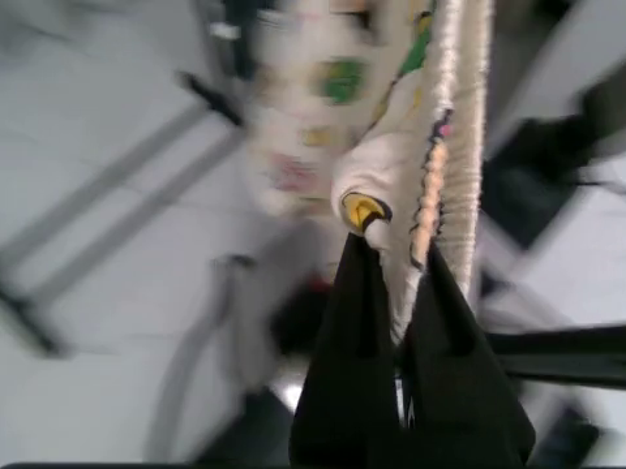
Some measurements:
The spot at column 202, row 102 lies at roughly 125.1 centimeters from the camera.
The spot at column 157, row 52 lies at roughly 132.1 centimeters from the camera.
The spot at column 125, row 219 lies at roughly 110.9 centimeters from the camera.
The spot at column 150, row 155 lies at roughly 118.2 centimeters from the camera.
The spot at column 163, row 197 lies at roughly 113.5 centimeters from the camera.
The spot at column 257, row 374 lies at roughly 72.6 centimeters from the camera.
